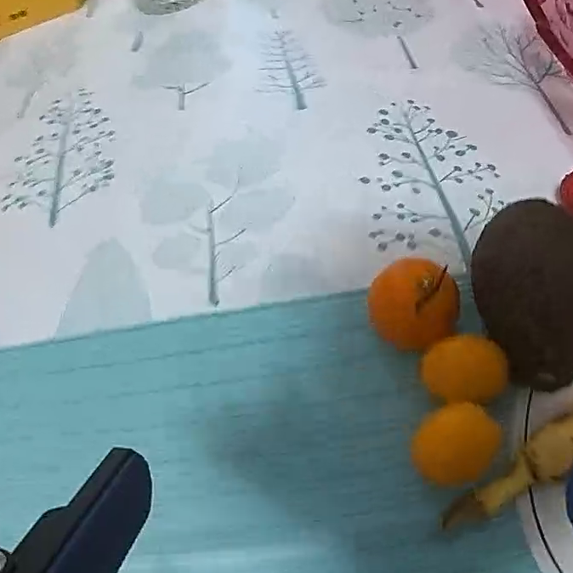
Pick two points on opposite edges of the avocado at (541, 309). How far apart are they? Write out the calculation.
Actual size ≈ 8.1 cm
Opposite edges: (519, 200), (557, 389)
Size in pixels = √((557 - 519)² + (389 - 200)²) = 193 px
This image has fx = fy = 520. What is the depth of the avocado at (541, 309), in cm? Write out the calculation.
Distance from the camera = focal length · actual size / size in pixels = 520 · 8.1 / 193 = 21.8 cm
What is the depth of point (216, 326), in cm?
24.4
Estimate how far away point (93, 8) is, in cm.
38.8
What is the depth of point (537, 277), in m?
0.199
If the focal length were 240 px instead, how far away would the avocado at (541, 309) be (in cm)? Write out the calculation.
Distance from the camera = focal length · actual size / size in pixels = 240 · 8.1 / 193 = 10.1 cm
